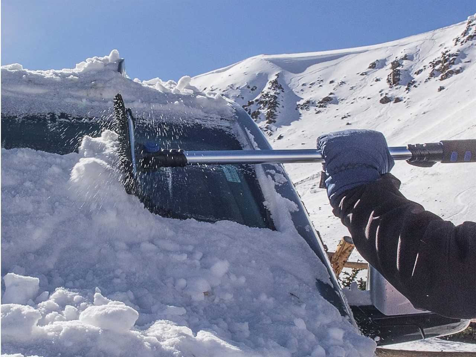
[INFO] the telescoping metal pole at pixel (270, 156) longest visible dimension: 45 cm
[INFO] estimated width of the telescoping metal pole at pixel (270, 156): 2 cm
